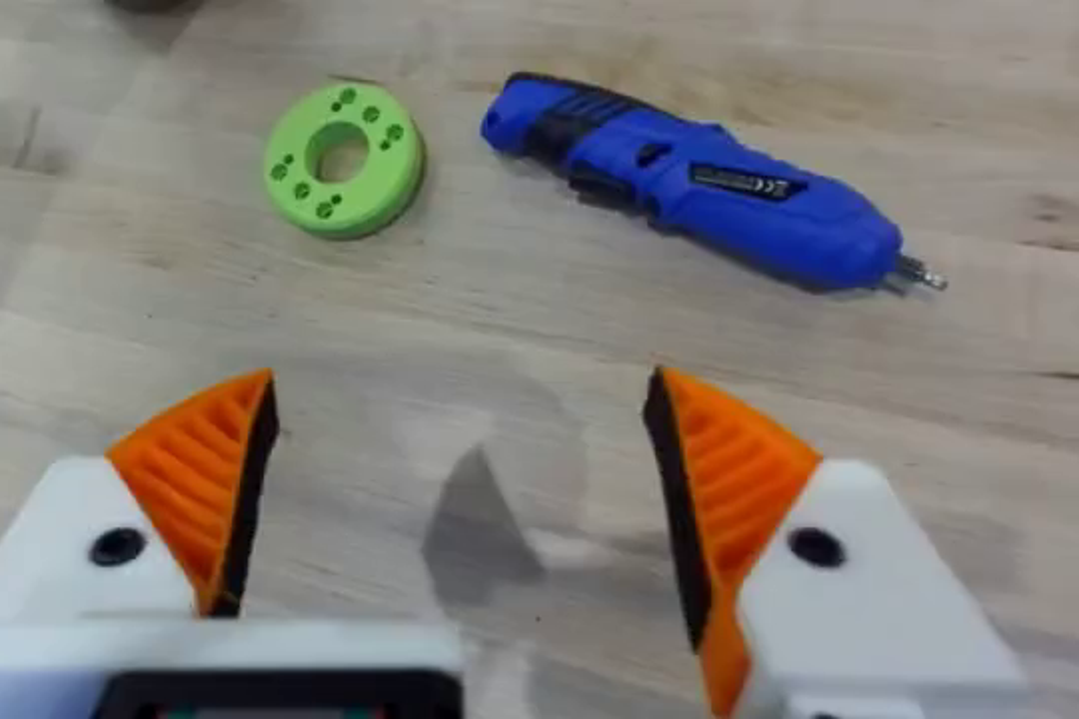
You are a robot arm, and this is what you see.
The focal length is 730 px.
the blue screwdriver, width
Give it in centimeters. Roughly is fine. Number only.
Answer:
5
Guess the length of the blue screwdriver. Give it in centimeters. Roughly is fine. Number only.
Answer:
23
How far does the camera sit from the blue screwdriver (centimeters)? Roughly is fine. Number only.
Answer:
35
